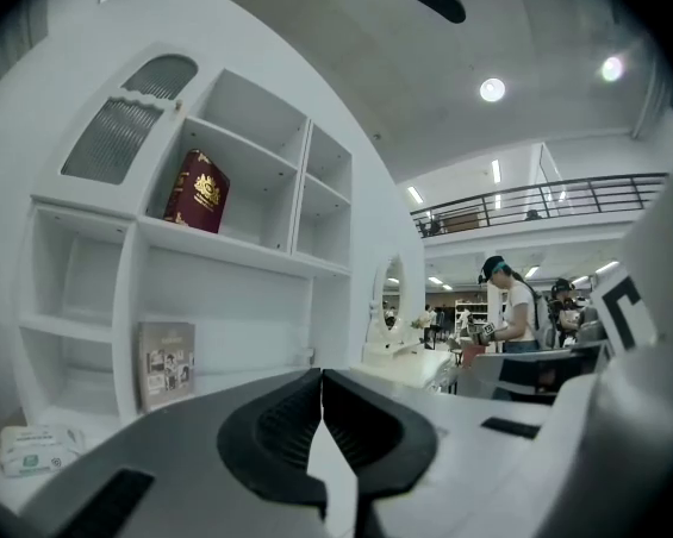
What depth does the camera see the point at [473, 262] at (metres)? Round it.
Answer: 4.1 meters
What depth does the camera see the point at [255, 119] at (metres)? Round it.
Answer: 0.6 meters
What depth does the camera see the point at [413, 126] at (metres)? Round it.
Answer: 4.0 meters
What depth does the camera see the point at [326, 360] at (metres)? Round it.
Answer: 0.7 meters
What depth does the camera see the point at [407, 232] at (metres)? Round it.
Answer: 2.1 meters
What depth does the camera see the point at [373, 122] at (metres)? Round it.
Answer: 4.1 meters
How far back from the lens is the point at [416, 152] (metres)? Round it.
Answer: 4.6 meters
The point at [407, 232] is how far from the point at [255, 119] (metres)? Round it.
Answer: 1.9 meters
